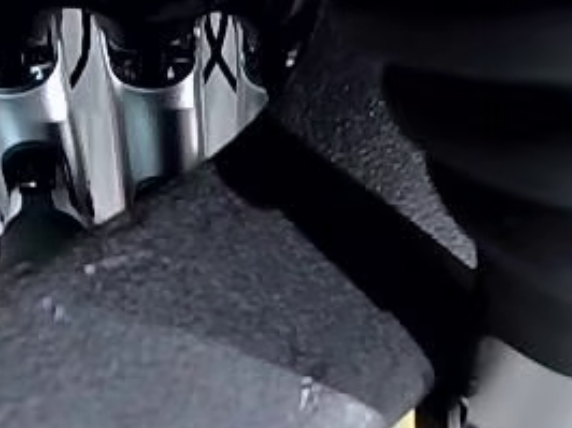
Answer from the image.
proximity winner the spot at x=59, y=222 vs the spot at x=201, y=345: the spot at x=201, y=345
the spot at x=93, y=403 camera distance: 7.4 cm
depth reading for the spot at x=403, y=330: 9.2 cm
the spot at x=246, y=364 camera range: 8.2 cm
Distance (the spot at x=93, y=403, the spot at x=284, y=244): 3.5 cm
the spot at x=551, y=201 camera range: 6.5 cm
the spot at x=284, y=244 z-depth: 9.5 cm
